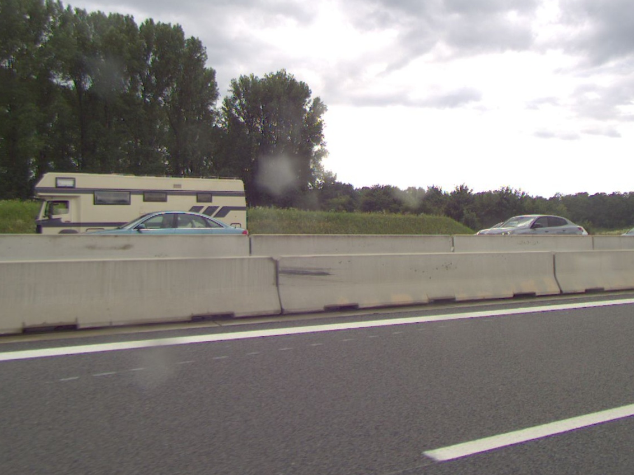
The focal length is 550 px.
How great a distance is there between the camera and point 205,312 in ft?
25.5

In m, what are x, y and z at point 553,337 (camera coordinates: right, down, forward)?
(2.86, 1.16, 6.69)

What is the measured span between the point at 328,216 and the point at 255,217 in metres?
26.6

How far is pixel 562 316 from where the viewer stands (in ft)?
26.6

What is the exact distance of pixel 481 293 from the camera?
9.90m

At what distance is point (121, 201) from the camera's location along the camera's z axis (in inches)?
945

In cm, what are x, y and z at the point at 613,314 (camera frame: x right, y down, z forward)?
(450, 111, 835)

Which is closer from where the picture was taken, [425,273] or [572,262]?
[425,273]

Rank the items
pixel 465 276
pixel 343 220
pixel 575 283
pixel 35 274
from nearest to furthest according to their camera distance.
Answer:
1. pixel 35 274
2. pixel 465 276
3. pixel 575 283
4. pixel 343 220

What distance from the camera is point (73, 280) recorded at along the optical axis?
22.8 ft

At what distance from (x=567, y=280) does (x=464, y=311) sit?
3936 mm

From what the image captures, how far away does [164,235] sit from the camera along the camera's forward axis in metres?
11.8

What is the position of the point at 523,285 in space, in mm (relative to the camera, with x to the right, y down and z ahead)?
(3944, 866, 10480)

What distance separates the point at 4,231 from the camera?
1049 cm

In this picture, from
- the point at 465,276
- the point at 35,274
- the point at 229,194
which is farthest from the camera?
the point at 229,194

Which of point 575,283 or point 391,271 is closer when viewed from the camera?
point 391,271

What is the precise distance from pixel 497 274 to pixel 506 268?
0.83ft

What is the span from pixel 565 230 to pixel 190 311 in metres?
17.6

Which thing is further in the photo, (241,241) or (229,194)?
(229,194)

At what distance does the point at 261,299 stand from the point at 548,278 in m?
6.12

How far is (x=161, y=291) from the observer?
24.5ft

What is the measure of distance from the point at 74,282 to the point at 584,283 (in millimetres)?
9549

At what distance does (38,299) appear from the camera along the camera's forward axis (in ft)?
22.2
